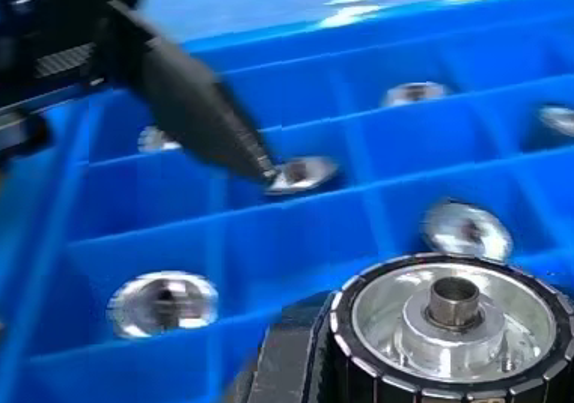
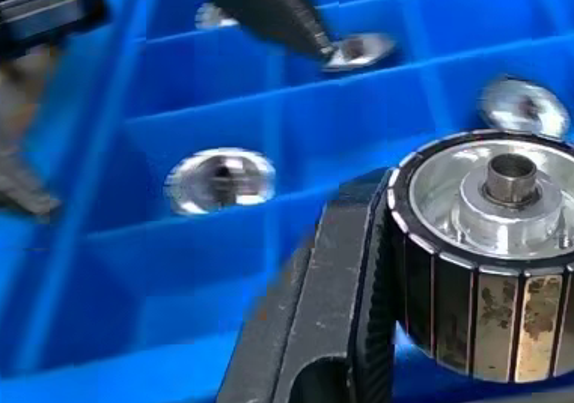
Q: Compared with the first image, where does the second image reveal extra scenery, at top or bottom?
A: Bottom.
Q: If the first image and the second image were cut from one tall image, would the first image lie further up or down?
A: Up.
